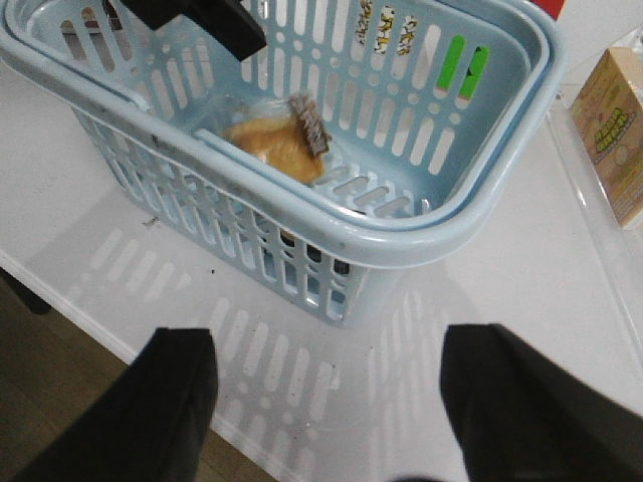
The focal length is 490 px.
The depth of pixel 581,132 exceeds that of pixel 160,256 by ninety-seven millimetres.
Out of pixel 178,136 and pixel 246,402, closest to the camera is pixel 178,136.
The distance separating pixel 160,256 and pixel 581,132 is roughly four hundred thirty-three millimetres.
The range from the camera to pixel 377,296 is three hundred twenty-four millimetres.
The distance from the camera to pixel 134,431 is seventy-seven millimetres.
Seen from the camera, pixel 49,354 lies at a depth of one thousand one hundred eighty-six millimetres.
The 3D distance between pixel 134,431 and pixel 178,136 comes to one hundred eighty-eight millimetres.
